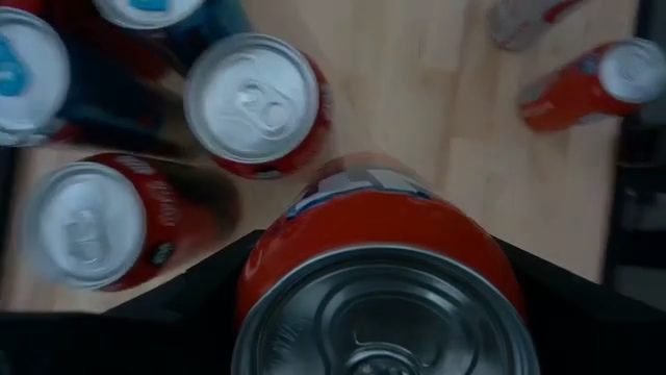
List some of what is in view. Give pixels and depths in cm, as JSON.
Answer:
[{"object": "red can", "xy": [380, 273], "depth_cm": 6.3}]

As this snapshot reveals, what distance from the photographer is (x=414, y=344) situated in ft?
0.21

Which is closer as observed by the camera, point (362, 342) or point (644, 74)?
point (362, 342)

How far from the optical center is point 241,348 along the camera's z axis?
0.214ft

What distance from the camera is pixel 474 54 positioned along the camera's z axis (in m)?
0.41

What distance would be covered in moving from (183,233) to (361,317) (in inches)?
4.91

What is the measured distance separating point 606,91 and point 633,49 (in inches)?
1.70

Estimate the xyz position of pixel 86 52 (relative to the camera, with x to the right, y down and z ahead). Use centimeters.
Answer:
(-10.8, -6.0, 14.5)

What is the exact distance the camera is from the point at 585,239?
0.40 metres

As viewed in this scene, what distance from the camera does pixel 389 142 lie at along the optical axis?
0.40 meters

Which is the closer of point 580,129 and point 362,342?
point 362,342

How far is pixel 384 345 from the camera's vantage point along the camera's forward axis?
0.07m

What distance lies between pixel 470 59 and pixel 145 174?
0.39m

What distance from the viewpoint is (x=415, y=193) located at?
0.246 ft

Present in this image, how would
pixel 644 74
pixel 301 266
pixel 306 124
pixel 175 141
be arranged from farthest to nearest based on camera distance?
pixel 644 74 → pixel 175 141 → pixel 306 124 → pixel 301 266

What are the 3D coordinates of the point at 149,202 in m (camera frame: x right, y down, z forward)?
(-0.079, 0.005, 0.143)

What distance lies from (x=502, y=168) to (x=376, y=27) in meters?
0.23

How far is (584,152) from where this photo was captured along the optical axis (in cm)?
40.0
